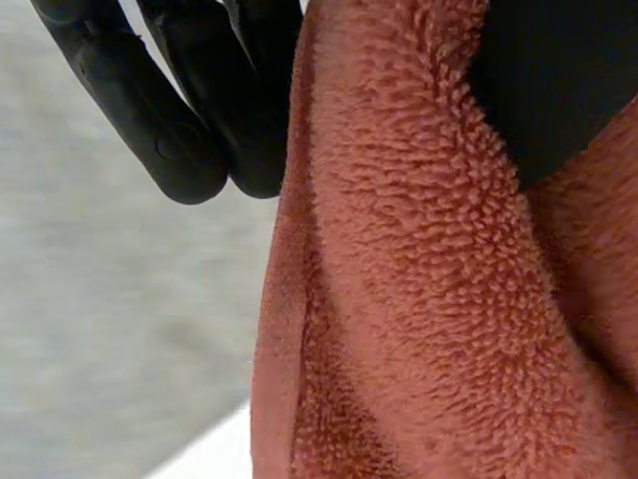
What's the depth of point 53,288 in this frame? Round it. 0.55 metres.
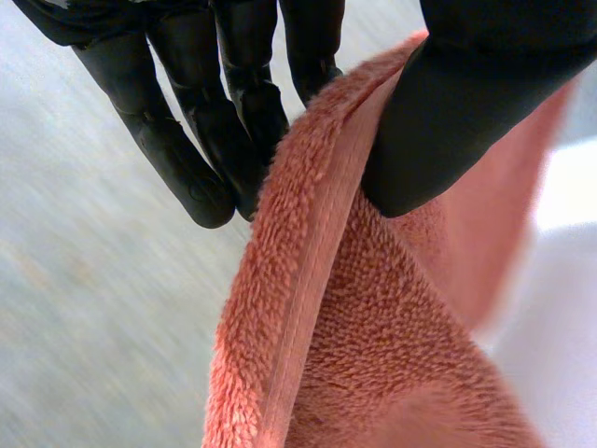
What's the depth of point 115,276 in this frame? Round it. 0.60 metres.
